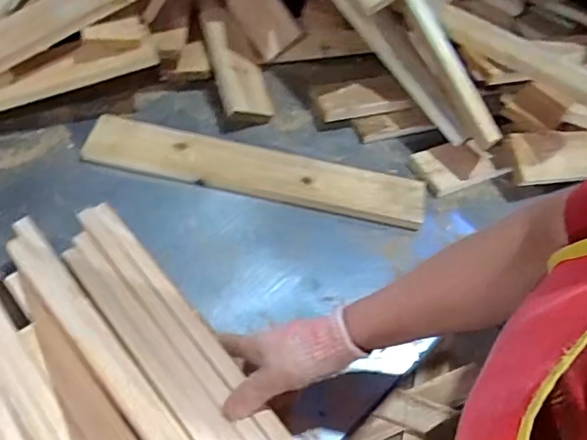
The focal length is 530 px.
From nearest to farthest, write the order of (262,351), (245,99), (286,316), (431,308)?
(431,308)
(262,351)
(286,316)
(245,99)

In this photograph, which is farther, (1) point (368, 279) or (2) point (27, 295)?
(1) point (368, 279)

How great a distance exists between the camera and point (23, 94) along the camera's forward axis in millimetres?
802

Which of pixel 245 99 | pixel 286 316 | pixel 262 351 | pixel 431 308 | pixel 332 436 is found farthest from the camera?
pixel 245 99

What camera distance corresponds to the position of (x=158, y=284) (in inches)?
24.73

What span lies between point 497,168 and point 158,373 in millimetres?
633

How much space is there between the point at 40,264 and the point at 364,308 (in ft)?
1.22

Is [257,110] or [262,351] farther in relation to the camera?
[257,110]

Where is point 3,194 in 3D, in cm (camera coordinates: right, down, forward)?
(-42.7, -3.8, 78.3)

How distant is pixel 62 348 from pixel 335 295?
0.34m

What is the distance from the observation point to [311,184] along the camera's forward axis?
0.81m

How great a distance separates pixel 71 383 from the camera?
54.1 cm

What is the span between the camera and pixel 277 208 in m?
0.80

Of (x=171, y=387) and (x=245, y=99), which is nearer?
(x=171, y=387)

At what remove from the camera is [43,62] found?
0.80 metres

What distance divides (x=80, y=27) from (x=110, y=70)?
0.07 m

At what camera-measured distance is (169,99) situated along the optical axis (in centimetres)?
93.0

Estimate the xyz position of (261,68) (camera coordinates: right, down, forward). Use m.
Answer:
(-0.060, -0.283, 0.994)

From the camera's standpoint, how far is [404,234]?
2.589 ft

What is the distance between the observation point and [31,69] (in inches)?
31.55

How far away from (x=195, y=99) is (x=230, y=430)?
59.8 centimetres

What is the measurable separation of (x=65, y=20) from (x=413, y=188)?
599 millimetres

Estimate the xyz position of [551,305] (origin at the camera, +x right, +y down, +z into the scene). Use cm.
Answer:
(14.1, 4.6, 28.9)
